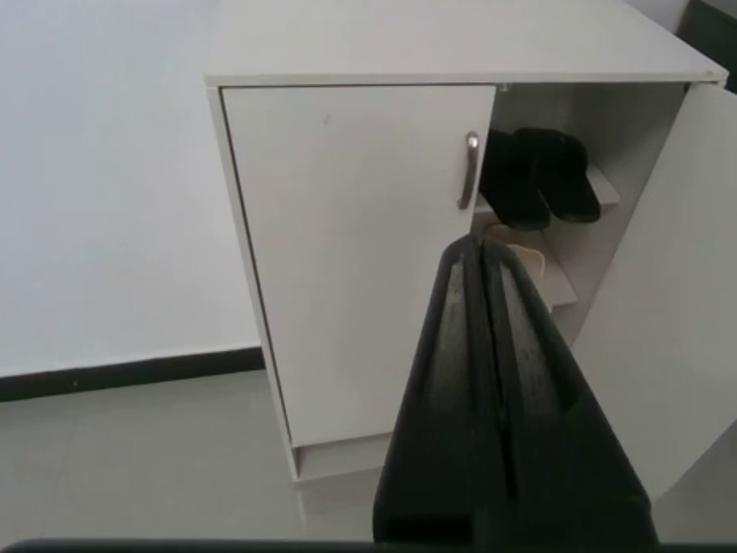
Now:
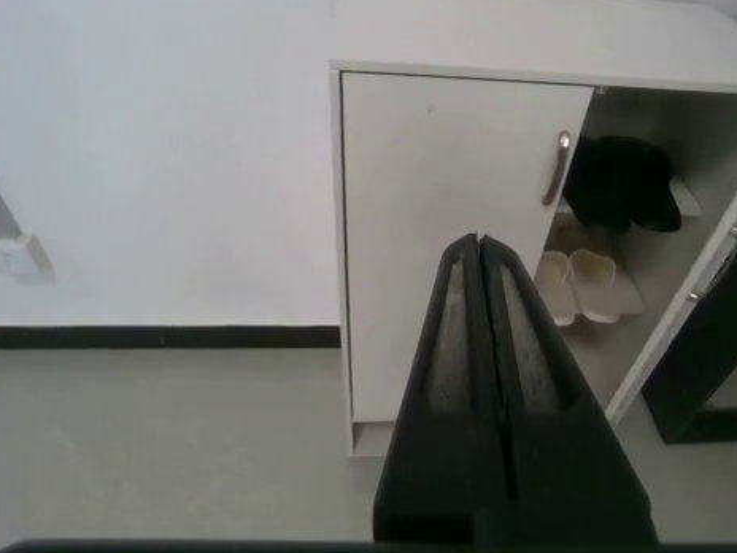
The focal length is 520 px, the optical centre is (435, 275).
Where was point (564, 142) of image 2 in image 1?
[473, 143]
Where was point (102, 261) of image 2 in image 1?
out of view
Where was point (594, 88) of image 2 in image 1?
[497, 86]
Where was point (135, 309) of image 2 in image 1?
[41, 353]
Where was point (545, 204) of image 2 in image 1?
[461, 207]
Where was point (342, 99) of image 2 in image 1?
[226, 116]
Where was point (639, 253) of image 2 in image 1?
[564, 244]
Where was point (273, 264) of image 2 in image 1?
[191, 289]
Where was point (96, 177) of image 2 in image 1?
out of view
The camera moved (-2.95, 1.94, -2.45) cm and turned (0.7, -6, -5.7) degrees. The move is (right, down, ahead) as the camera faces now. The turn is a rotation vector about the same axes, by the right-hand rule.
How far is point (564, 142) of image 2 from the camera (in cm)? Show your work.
Match in image 1: (473, 143)
Lens distortion: small
Corrected for the turn = (473, 143) rotated by (-0.7, 6, 5.7) degrees = (541, 155)
Shift in x = 541 - 564 = -23 px
Pixels from centre = 541 - 435 = 106 px
Depth = (focal length * move right - pixels from centre * move ahead) / shift = (520 * (-2.95) - 106 * (-2.45)) / (-23) = (-1534 - (-259.7)) / (-23) = -1274.3 / (-23) = 55.4 cm
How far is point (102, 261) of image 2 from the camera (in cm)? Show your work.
Match in image 1: out of view, so can't triangulate
Depth by eye ≈ 97.5 cm
